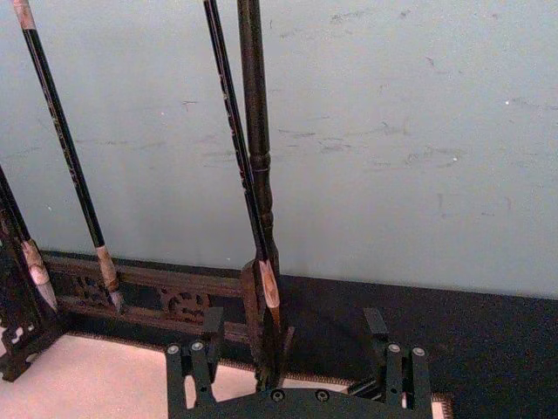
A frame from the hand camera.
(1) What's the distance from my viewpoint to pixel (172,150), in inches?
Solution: 16 in
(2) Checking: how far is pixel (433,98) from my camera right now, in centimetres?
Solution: 32 cm
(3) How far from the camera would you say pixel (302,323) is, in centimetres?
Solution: 36 cm
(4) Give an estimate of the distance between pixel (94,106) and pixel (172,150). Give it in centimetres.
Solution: 11 cm
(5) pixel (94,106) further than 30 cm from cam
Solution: yes
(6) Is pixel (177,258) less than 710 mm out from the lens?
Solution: yes
